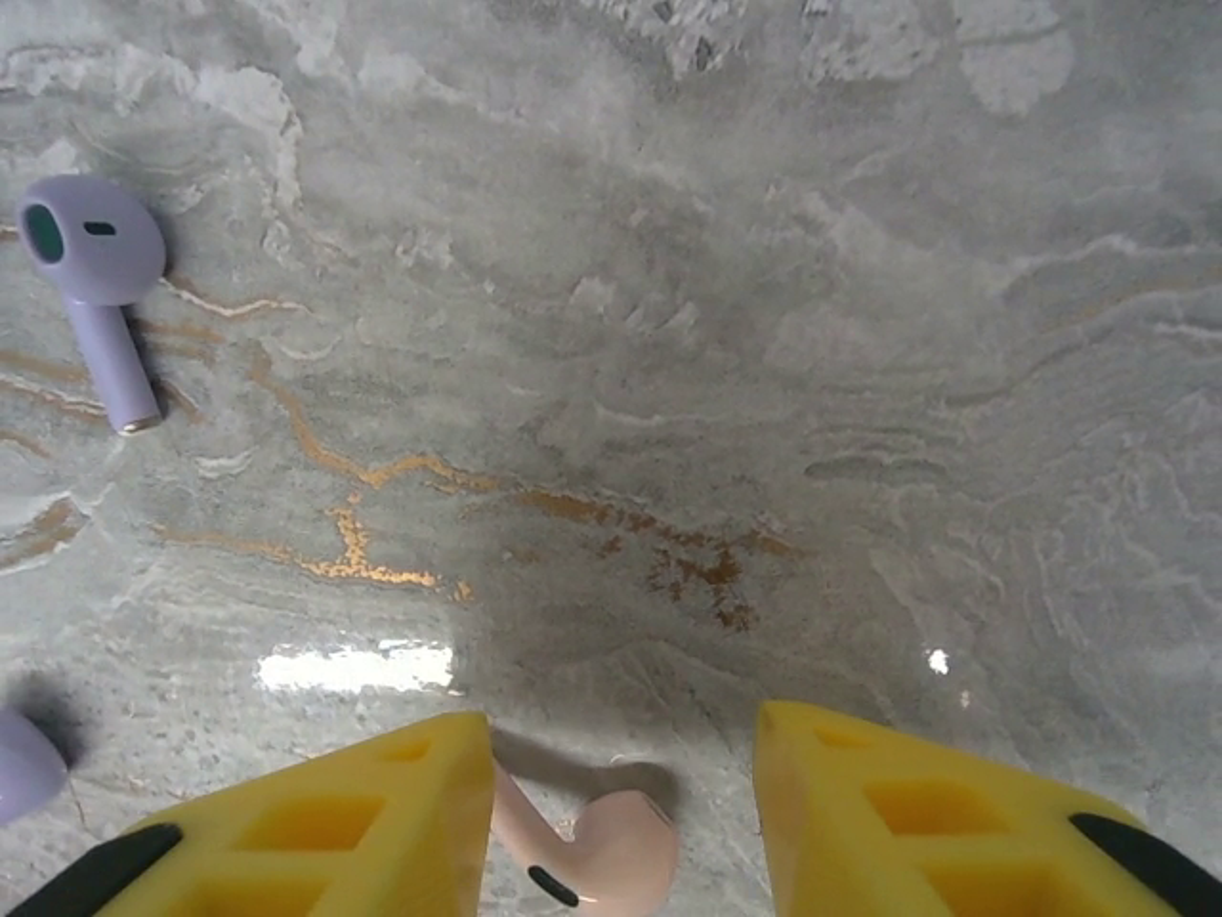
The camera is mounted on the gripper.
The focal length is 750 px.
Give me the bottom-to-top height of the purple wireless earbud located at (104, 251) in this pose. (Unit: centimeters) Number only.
1.5
